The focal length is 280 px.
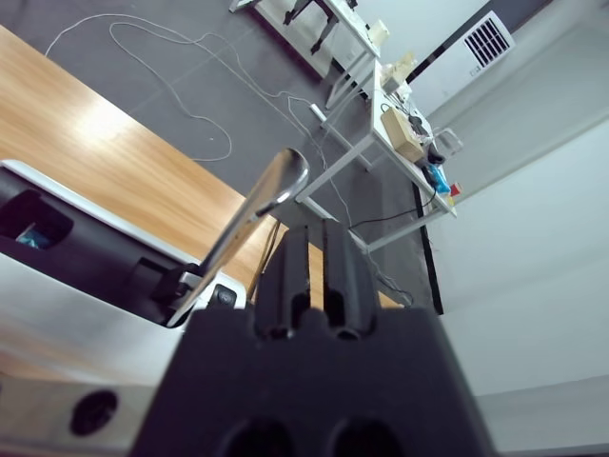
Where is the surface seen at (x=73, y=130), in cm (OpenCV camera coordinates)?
(-37.0, -17.2, 43.0)

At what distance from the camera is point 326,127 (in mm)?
2979

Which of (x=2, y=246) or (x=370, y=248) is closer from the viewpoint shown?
(x=2, y=246)

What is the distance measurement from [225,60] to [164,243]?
8.445ft

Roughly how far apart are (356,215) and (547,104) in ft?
8.031

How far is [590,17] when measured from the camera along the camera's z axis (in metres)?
2.999

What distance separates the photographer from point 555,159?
251.8 cm

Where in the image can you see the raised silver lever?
(277,186)

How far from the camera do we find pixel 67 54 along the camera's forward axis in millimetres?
1326

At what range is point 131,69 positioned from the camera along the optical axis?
156.4cm

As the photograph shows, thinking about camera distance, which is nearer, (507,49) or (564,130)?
(564,130)

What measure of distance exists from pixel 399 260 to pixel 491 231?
89.6 cm

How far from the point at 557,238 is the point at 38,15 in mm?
3505

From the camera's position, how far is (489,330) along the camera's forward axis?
7.035 ft

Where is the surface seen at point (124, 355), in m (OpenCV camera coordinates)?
(-0.125, 0.075, 0.186)

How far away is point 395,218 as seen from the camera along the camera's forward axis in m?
3.131

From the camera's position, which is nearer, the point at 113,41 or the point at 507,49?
the point at 113,41

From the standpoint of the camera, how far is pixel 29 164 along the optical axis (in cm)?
36.9
